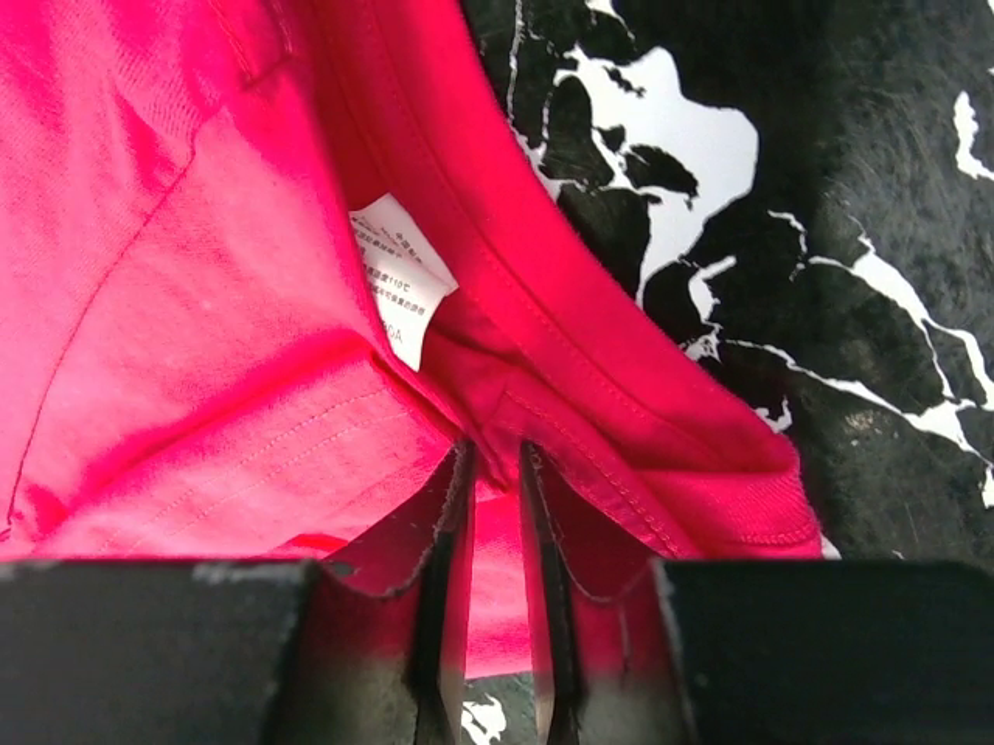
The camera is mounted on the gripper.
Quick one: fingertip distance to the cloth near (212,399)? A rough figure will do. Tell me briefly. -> Measured from the fingertips, the cloth is 8 cm away.
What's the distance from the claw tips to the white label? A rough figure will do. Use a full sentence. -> From the end effector fingertips to the white label it is 5 cm.
